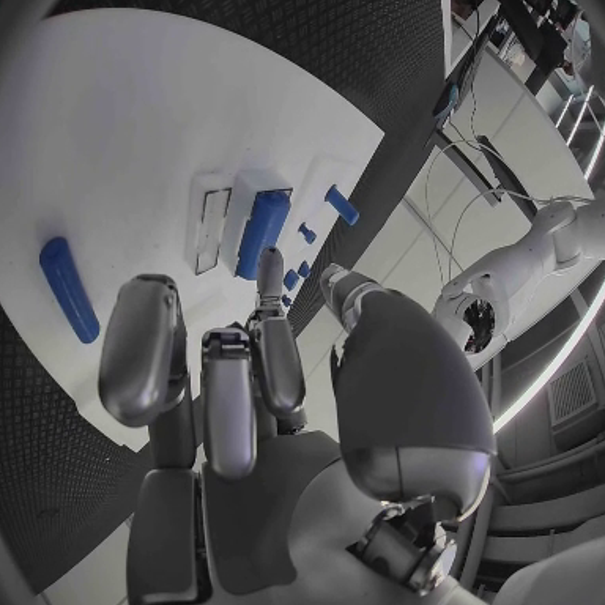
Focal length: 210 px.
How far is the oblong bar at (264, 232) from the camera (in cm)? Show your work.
Physical span ≈ 2.5 cm
Edges: (245, 226), (278, 237)
Span in the image = √((278 - 245)² + (237 - 226)²) = 35 px
Distance from the camera = focal length × physical span / span in the image = 210 × 2.5 / 35 = 15.0 cm
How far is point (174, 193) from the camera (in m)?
0.094
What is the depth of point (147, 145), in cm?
6.6
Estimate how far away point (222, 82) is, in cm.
7.5
